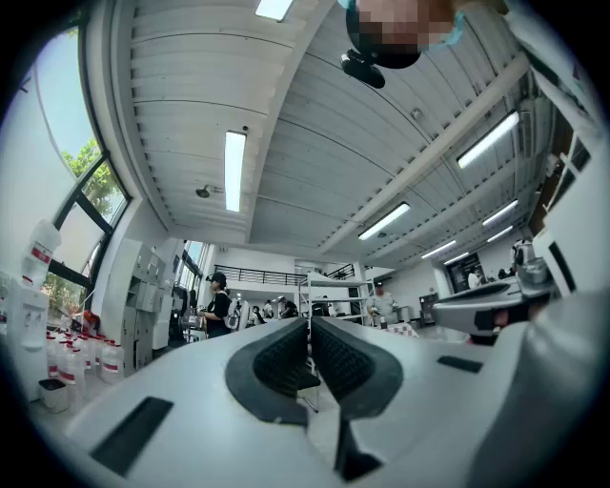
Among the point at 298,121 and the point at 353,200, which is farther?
the point at 353,200

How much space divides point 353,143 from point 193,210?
10.053 ft

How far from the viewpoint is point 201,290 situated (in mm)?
5980

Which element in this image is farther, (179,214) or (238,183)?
(179,214)

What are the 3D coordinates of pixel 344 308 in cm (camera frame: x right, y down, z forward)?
(164.4, 284.7, 616.5)

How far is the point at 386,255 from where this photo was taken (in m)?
4.860

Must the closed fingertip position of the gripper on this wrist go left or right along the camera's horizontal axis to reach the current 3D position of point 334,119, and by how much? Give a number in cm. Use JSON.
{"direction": "right", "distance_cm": 27.5}

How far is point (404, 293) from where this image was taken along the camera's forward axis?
19.183 ft

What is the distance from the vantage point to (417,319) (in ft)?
16.561

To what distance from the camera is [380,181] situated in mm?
2062

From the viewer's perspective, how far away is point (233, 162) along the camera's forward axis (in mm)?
1310

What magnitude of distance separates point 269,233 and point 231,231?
933mm

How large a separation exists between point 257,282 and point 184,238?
4.627m

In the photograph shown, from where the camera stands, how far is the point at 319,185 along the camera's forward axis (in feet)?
7.013

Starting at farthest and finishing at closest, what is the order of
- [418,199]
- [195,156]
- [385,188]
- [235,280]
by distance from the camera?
[235,280] → [418,199] → [385,188] → [195,156]

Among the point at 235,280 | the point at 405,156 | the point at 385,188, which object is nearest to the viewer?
the point at 405,156

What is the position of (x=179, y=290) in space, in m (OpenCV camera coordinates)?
(-3.747, 1.276, 3.231)

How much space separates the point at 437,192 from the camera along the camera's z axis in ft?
7.151

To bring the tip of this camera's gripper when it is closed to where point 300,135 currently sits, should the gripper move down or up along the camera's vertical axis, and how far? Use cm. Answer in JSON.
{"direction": "up", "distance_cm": 135.9}

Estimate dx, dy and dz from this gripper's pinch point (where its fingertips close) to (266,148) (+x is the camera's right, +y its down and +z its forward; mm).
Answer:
(-478, -1150, 1267)

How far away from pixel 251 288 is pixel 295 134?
6834 millimetres

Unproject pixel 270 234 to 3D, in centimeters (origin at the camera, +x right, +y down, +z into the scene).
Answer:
(-92.2, -27.5, 335.7)

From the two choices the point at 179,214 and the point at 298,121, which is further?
the point at 179,214

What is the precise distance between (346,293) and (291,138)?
19.600ft

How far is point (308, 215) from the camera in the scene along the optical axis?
2824mm

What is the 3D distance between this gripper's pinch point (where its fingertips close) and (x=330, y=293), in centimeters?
605.6

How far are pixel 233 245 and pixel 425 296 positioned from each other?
7.426 metres
